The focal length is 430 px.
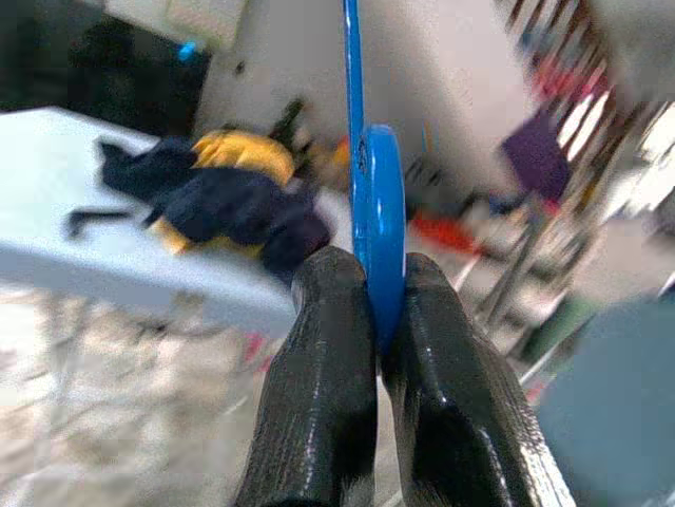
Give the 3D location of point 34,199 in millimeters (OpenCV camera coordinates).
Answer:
(-334, -54, 472)

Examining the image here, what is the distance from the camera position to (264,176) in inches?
23.53

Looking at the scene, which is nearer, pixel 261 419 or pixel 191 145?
pixel 261 419

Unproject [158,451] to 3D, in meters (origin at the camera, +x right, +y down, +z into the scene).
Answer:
(-0.442, 0.504, 1.059)

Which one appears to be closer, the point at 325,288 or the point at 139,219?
the point at 325,288

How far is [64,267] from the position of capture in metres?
0.392

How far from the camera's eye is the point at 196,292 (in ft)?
1.415

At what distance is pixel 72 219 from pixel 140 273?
0.385ft

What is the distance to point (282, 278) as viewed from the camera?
518 millimetres

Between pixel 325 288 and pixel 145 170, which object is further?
pixel 145 170

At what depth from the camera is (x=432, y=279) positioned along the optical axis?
0.080 meters

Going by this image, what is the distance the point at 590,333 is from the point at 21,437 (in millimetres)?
1371

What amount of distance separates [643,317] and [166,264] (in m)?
1.079

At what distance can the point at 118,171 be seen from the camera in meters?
0.577

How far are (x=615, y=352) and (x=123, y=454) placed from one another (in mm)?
1190

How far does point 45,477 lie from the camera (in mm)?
898

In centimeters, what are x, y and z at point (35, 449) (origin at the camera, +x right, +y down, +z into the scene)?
(-67.4, 45.0, 96.0)

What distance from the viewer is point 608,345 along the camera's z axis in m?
1.021

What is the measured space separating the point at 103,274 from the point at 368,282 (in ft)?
1.305

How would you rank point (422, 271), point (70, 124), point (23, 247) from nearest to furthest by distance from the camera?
point (422, 271) < point (23, 247) < point (70, 124)

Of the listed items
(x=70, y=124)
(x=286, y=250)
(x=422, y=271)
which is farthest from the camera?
(x=70, y=124)

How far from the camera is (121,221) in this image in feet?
1.648

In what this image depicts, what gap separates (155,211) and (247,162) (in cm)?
19.7
